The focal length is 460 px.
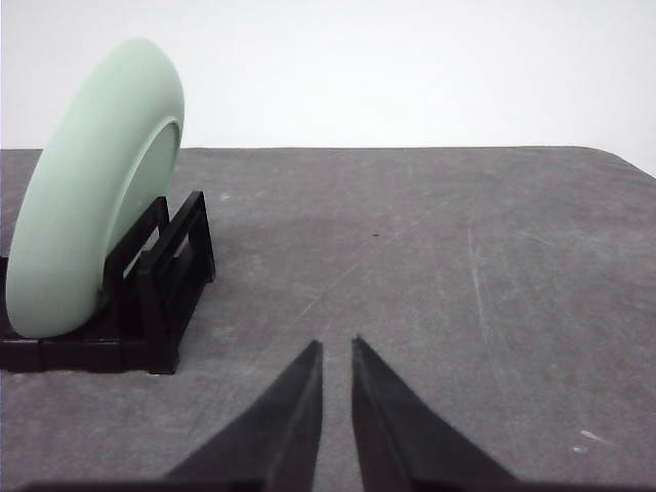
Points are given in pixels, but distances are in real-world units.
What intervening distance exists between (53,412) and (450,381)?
0.780 ft

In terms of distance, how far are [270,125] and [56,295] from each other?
0.505 m

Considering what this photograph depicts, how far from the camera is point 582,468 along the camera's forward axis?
240 mm

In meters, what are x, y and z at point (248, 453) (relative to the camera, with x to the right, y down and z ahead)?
(-0.014, 0.033, 0.073)

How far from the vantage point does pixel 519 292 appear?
37.8 cm

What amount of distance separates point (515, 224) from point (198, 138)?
1.563 ft

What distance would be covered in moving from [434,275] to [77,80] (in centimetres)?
58.7

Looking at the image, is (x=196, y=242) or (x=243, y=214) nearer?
(x=196, y=242)

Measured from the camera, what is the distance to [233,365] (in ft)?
1.002

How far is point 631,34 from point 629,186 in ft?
0.748

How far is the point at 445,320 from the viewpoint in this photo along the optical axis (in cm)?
34.6

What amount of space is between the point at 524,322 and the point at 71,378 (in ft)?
1.024

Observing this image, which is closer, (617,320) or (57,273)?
(57,273)

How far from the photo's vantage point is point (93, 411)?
27.2 cm

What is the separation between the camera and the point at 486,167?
63.8 cm

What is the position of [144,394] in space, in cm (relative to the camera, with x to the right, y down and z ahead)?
(-11.8, 9.1, 28.4)

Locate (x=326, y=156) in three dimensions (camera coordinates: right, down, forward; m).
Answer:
(-0.016, -0.130, 0.681)

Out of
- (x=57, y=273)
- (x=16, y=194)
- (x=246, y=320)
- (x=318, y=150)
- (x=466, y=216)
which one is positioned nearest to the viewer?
(x=57, y=273)

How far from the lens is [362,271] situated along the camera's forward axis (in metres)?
0.407

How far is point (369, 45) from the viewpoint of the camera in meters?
0.645

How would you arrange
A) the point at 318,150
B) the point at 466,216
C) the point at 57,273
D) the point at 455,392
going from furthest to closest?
the point at 318,150, the point at 466,216, the point at 455,392, the point at 57,273

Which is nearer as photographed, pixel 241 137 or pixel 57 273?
pixel 57 273

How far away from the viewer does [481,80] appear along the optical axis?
66.7 cm
